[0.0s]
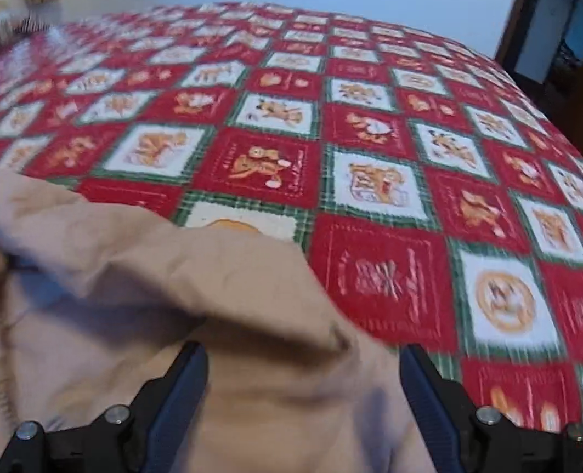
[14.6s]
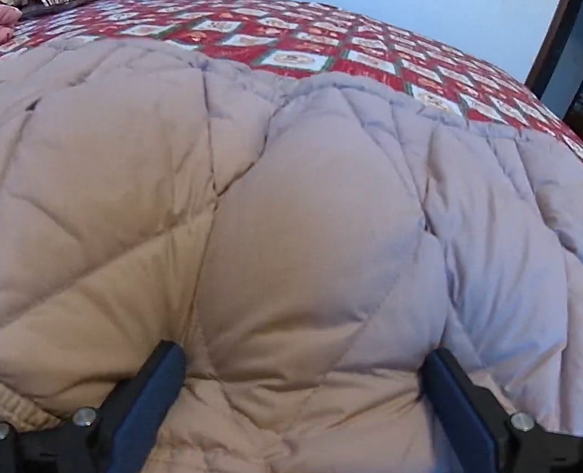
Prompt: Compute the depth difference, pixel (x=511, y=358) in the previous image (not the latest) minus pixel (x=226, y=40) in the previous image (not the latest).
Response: I'd say -34.7 centimeters.

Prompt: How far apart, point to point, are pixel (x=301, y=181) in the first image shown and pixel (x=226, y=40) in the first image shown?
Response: It comes to 41.7 centimeters.

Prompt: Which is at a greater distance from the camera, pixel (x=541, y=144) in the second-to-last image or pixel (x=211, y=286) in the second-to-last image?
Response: Pixel (x=541, y=144) in the second-to-last image, by depth.

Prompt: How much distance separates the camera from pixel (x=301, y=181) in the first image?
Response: The camera is 25.1 centimeters from pixel (x=301, y=181) in the first image.

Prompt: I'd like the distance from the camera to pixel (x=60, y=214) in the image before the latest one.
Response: 12.7 centimeters from the camera.

